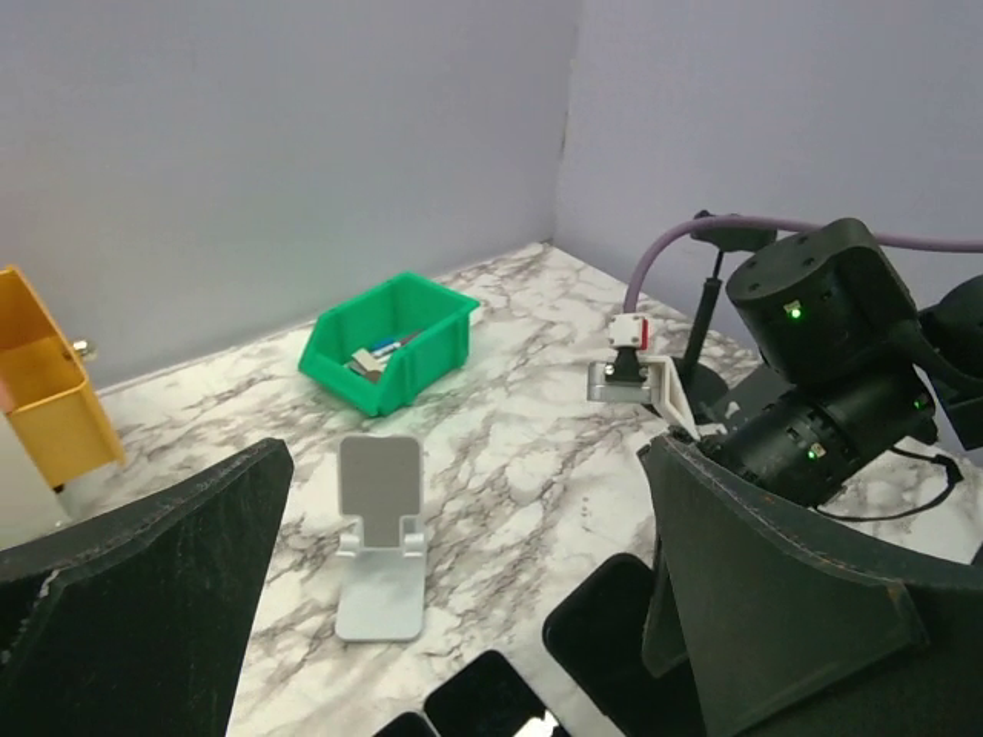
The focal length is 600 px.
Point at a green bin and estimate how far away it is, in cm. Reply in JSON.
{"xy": [407, 306], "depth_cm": 75.5}
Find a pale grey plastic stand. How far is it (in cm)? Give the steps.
Position in the image: (380, 469)
Endpoints: (379, 641), (383, 439)
Size in pixels = √((383 − 379)² + (641 − 439)²) = 202 px
Actual size ≈ 15.4 cm
Depth = focal length × actual size ÷ size in pixels = 600 × 15.4 ÷ 202 = 45.7 cm
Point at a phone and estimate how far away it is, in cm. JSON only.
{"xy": [486, 702], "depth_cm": 41.5}
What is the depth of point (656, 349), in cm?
79.1
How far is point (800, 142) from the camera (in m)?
0.693
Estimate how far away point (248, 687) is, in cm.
42.2
